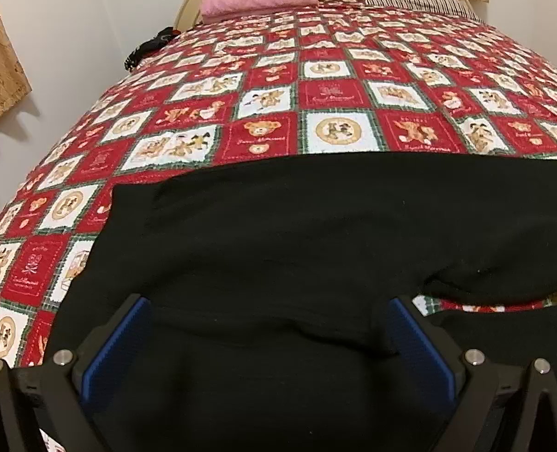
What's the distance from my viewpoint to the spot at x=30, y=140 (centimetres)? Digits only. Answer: 94.6
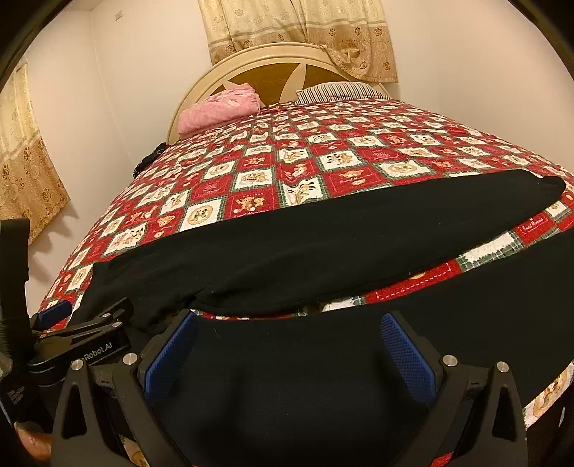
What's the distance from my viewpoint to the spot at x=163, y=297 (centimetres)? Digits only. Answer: 21.9
